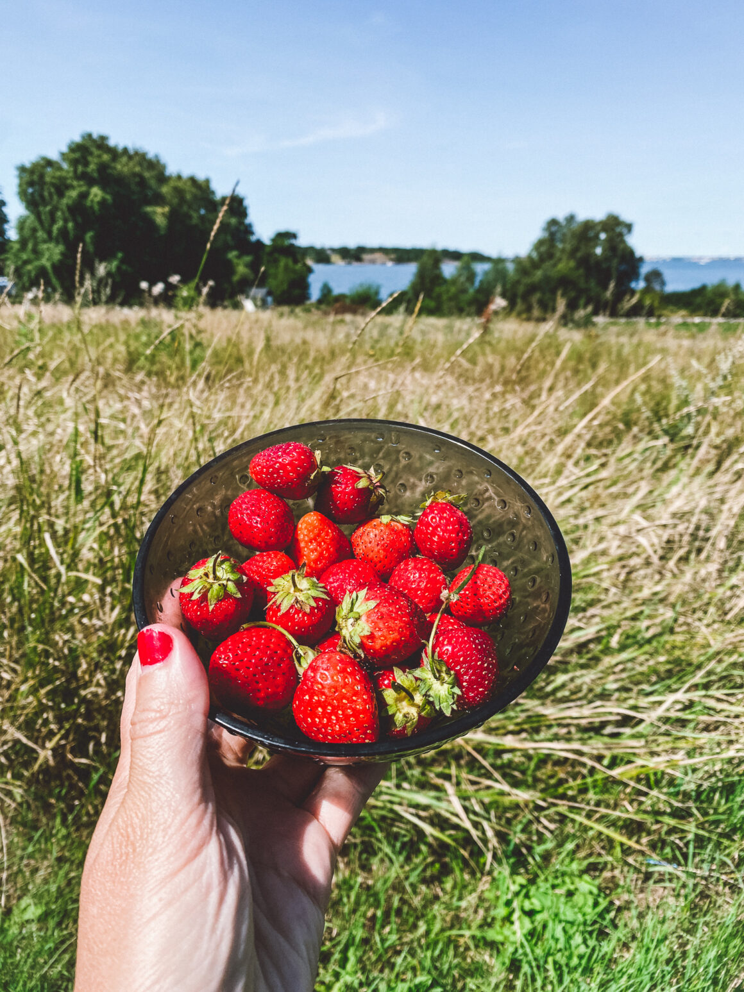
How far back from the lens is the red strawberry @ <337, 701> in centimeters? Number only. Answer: 21
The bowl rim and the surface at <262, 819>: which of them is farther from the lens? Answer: surface at <262, 819>
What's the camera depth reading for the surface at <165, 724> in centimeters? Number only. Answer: 19
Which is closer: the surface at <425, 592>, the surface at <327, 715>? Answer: surface at <327, 715>
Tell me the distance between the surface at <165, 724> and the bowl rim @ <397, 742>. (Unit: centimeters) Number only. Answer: 7
